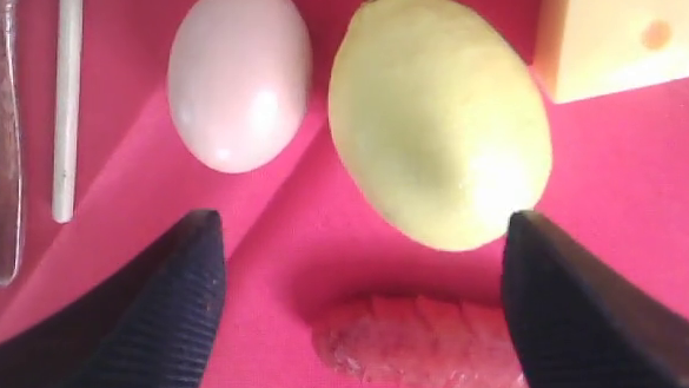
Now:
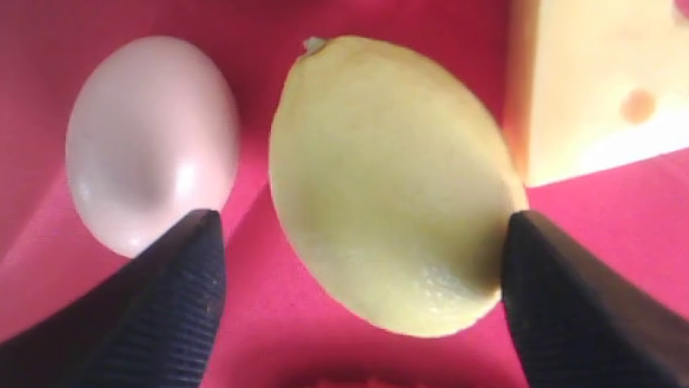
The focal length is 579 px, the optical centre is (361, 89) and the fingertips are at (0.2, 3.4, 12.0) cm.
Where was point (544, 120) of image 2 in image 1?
[574, 45]
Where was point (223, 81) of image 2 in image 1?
[300, 21]
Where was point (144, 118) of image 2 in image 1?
[235, 50]
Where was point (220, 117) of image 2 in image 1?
[298, 50]
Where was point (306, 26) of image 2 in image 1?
out of view
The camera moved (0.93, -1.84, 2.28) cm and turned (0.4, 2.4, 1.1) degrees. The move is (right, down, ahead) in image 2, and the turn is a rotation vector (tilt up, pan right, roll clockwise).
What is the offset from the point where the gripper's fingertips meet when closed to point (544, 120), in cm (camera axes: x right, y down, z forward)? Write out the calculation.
In image 1: (574, 45)
Lens distortion: small
Corrected for the turn = (574, 45) rotated by (-0.4, -2.4, -1.1) degrees = (546, 46)
Parallax in y = 46 - 120 = -74 px
Pixels from centre = 46 - 89 = -43 px
Depth = (focal length * move down - pixels from centre * move ahead) / parallax = (579 * (-1.84) - (-43) * 2.28) / (-74) = (-1065.36 - (-98.04)) / (-74) = -967.32 / (-74) = 13.1 cm
Right of the camera = (x - centre x) * depth / focal length = (544 - 361) * 13.1 / 579 = 4.1 cm
Down from the camera = (y - centre y) * depth / focal length = (120 - 89) * 13.1 / 579 = 0.7 cm
From the fingertips = (right, down, depth) - fingertips = (4.1, 0.7, 13.1) - (0.2, 3.4, 12.0) = (3.9, -2.7, 1.1) cm
If I closed now, would that point be between the fingertips? no
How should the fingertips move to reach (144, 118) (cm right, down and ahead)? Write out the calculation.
In image 1: (235, 50)
Lens distortion: small
Corrected for the turn = (235, 50) rotated by (-0.4, -2.4, -1.1) degrees = (209, 56)
Parallax in x = 209 - 144 = 65 px
Pixels from centre = 209 - 361 = -152 px
Depth = (focal length * move right - pixels from centre * move ahead) / parallax = (579 * 0.93 - (-152) * 2.28) / 65 = (538.47 - (-346.56)) / 65 = 885.03 / 65 = 13.6 cm
Right of the camera = (x - centre x) * depth / focal length = (144 - 361) * 13.6 / 579 = -5.1 cm
Down from the camera = (y - centre y) * depth / focal length = (118 - 89) * 13.6 / 579 = 0.7 cm
From the fingertips = (right, down, depth) - fingertips = (-5.1, 0.7, 13.6) - (0.2, 3.4, 12.0) = (-5.3, -2.7, 1.6) cm
If I closed now, would that point be between the fingertips? no
